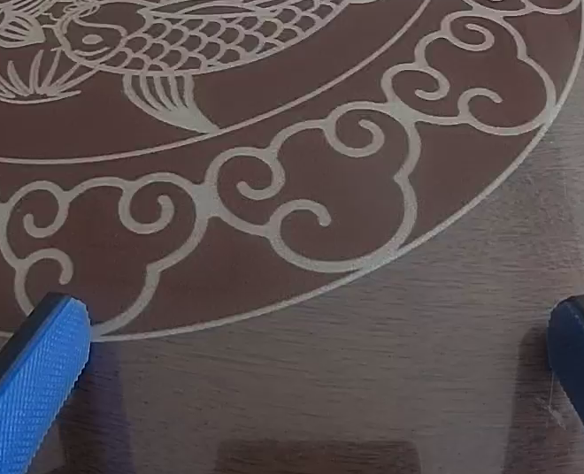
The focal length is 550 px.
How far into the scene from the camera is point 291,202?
0.135m

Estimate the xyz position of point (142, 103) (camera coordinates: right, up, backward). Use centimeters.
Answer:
(-4.4, 3.8, -15.1)

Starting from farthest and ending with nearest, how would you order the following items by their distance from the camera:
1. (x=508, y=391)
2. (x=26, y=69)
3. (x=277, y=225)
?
1. (x=26, y=69)
2. (x=277, y=225)
3. (x=508, y=391)

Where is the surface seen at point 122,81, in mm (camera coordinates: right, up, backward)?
(-52, 46, -155)

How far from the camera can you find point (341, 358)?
0.386ft

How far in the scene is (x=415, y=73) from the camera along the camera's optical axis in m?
0.153

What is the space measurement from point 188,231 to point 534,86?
109 mm

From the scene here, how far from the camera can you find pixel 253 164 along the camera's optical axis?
0.140 metres

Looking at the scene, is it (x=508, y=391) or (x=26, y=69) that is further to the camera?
(x=26, y=69)

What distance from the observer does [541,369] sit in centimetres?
11.3

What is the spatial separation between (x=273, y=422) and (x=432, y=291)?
46 mm

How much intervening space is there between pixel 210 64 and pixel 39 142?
5.7 cm

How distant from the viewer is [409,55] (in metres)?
0.156

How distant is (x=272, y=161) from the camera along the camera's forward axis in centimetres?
14.1

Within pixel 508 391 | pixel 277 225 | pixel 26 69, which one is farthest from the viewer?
pixel 26 69

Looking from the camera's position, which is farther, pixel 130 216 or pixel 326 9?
pixel 326 9

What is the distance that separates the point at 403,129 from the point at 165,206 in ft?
0.216

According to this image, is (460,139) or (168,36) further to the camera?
(168,36)

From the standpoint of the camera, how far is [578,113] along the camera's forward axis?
0.472 feet

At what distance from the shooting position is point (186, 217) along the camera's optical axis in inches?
5.29

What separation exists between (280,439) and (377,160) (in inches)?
2.89

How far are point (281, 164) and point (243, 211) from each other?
1.7 cm

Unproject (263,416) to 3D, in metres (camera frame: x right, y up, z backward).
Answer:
(-0.006, -0.039, -0.112)
